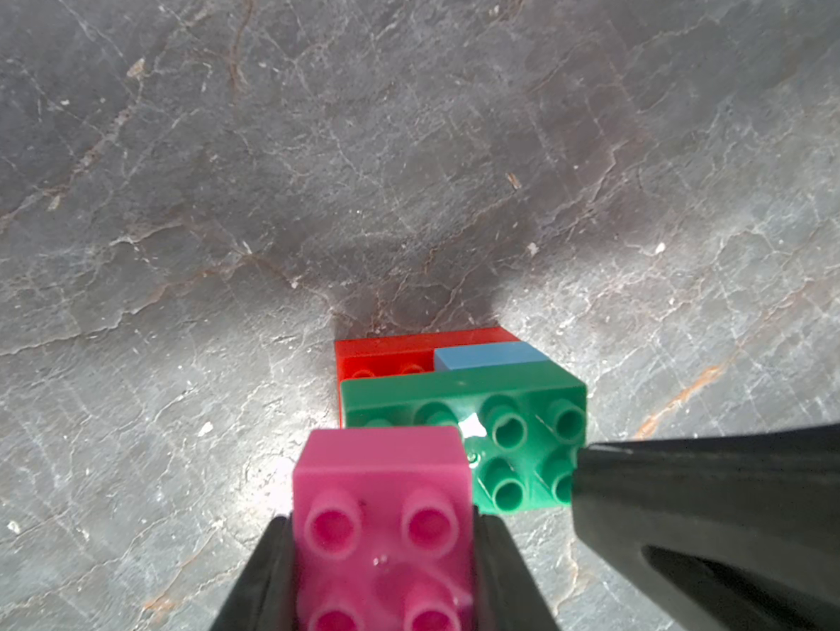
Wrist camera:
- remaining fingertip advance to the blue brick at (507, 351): 6.2 cm
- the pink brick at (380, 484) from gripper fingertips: 2.3 cm
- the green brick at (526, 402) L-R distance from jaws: right 3.9 cm
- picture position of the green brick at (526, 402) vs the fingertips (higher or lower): higher
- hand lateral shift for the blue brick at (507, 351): right 4.1 cm
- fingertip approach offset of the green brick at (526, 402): 3.7 cm
